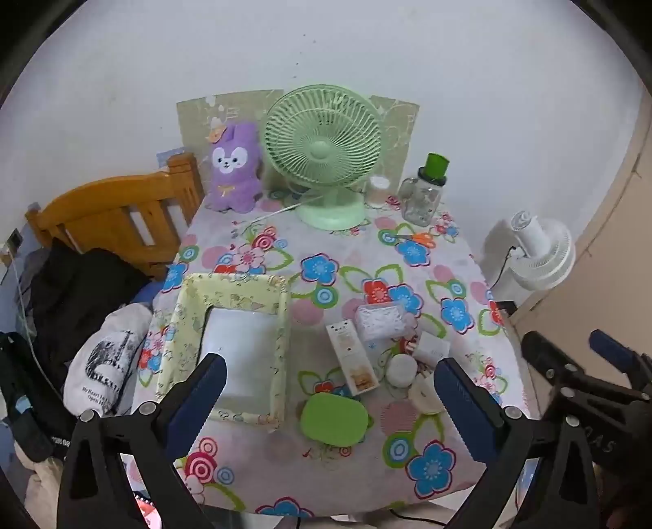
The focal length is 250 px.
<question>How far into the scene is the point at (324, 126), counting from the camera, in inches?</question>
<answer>13.2 in.</answer>
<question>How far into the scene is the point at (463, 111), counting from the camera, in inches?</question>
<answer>18.6 in.</answer>
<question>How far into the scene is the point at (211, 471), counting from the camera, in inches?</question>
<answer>10.0 in.</answer>
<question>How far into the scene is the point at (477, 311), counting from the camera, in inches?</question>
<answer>18.1 in.</answer>
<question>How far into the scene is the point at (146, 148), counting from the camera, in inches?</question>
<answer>18.9 in.</answer>
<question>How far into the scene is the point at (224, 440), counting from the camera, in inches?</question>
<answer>11.3 in.</answer>
